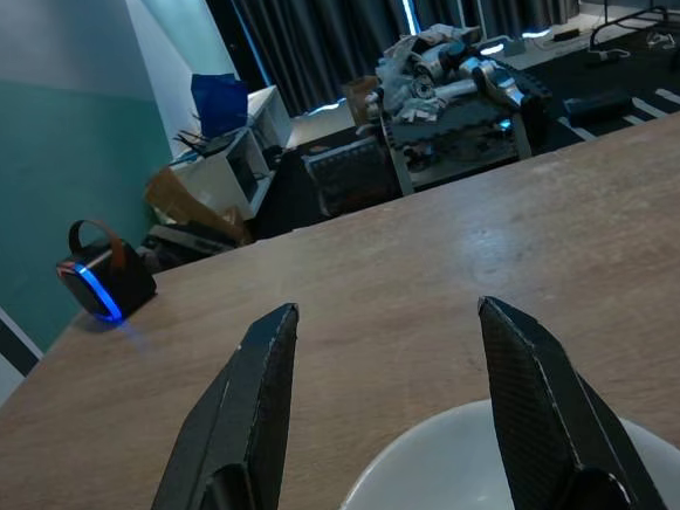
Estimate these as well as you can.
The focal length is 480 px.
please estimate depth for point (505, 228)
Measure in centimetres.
approximately 40 centimetres
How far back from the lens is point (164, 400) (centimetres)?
approximately 38 centimetres
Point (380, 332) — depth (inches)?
approximately 14 inches
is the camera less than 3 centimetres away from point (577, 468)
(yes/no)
no
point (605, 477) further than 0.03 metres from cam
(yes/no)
yes
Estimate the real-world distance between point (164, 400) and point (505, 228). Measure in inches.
approximately 12 inches
